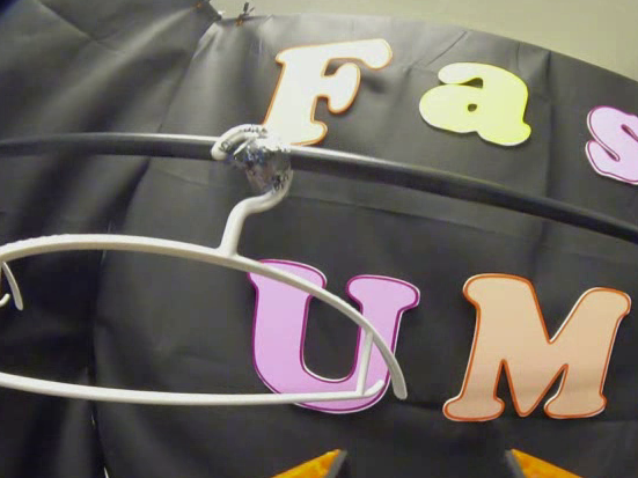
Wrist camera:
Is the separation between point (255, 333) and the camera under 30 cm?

no

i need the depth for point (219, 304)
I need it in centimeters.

Close to 63 cm.

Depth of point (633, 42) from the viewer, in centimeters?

75 cm or so.

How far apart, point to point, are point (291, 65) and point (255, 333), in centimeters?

Roughly 62 cm in a straight line.

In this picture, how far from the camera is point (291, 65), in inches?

About 29 in.

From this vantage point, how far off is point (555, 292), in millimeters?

It's about 498 mm away.

